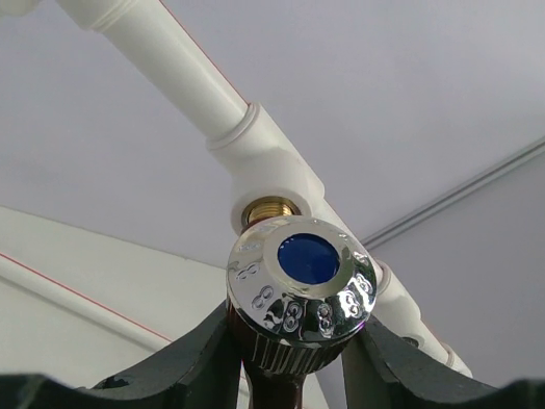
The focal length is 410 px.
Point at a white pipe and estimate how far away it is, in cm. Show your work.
Location: (140, 26)
Edges: (140, 70), (180, 25)
Size in the image = √((180 - 140)² + (70 - 25)²) = 60 px
Actual size ≈ 2.8 cm
Distance = focal length × actual size / size in the image = 410 × 2.8 / 60 = 19.1 cm
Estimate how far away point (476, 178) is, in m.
1.023
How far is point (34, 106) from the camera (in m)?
0.417
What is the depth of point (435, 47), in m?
0.571
